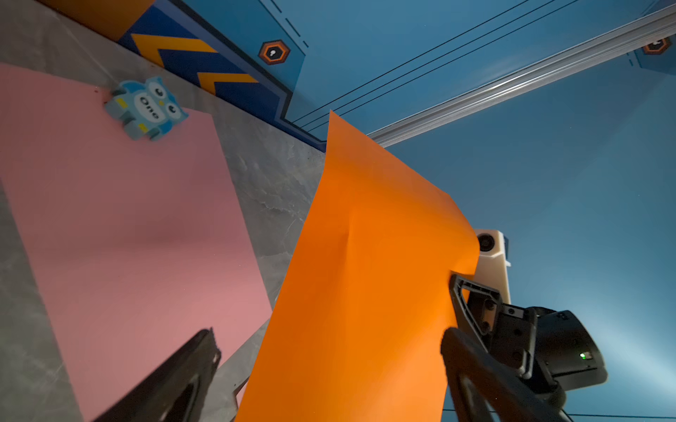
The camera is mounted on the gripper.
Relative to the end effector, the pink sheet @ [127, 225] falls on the left.
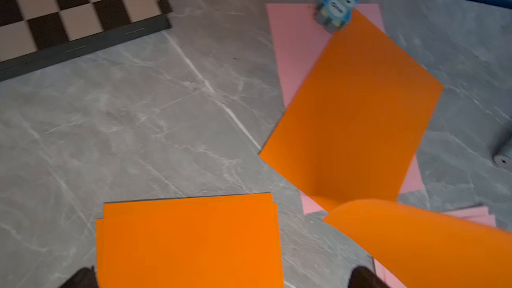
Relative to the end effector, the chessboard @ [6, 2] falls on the left.
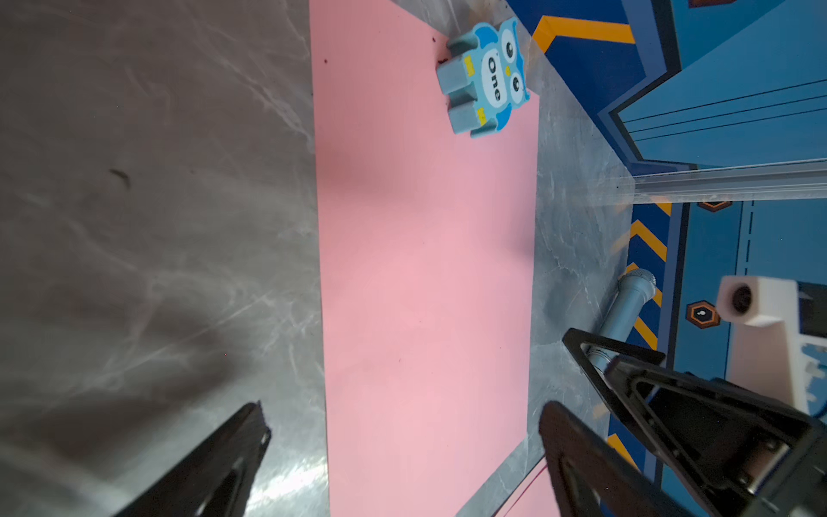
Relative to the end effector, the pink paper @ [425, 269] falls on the right.
